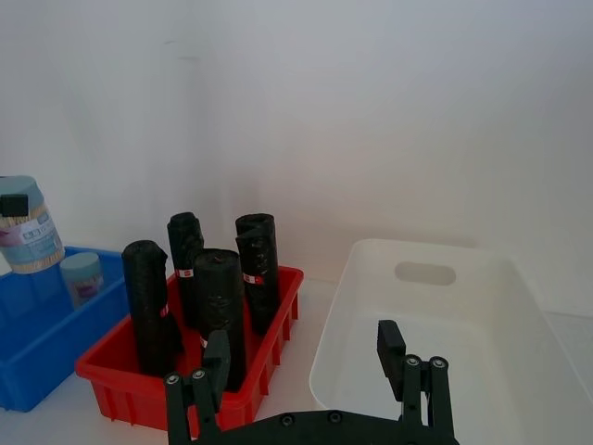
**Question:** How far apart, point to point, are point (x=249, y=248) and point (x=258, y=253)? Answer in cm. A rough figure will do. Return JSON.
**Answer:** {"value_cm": 1}

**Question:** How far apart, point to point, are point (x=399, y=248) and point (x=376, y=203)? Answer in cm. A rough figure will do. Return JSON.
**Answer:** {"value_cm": 8}

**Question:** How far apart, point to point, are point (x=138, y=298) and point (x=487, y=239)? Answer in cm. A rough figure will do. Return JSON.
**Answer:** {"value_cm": 46}

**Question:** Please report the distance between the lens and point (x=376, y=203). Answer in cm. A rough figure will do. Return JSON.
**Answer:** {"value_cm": 54}

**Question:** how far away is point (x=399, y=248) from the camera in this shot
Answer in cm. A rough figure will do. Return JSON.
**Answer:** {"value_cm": 49}

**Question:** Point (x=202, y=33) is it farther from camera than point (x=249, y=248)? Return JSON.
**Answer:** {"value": true}

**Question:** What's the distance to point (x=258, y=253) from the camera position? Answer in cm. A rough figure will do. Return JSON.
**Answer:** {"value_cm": 44}

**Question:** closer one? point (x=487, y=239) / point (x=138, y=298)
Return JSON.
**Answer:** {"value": "point (x=138, y=298)"}

